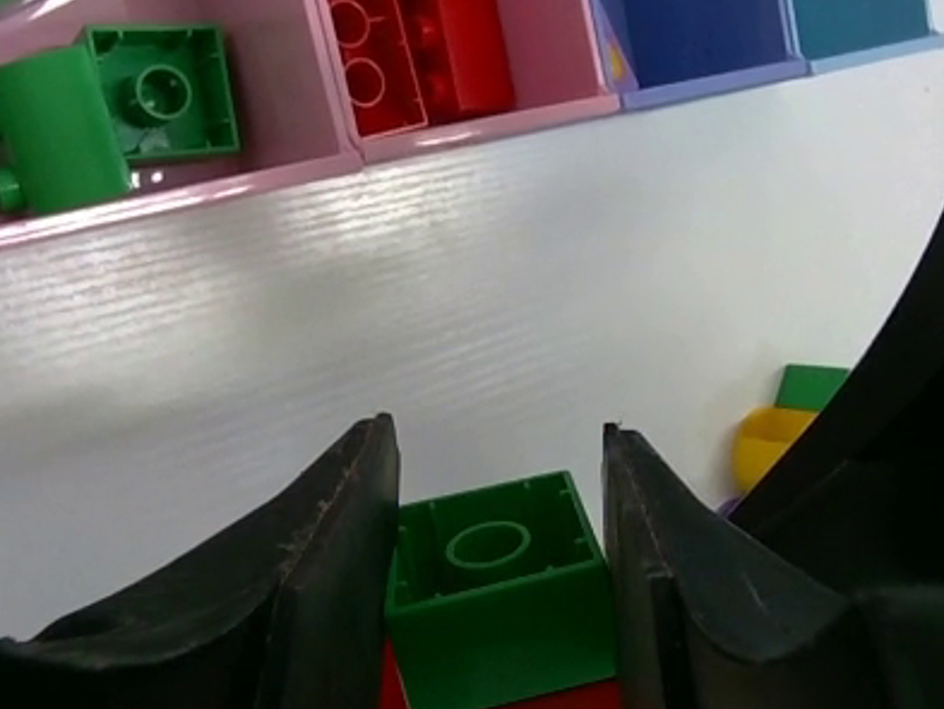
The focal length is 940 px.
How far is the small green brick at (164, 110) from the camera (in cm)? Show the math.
True size: about 3.1 cm
Endpoints: (151, 28), (172, 158)
Size in pixels = sqrt((172 - 151)^2 + (158 - 28)^2) = 132 px
Distance = focal length * true size / size in pixels = 940 * 3.1 / 132 = 22.1 cm
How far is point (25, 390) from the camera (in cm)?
23.2
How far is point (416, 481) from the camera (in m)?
0.294
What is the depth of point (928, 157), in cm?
44.4
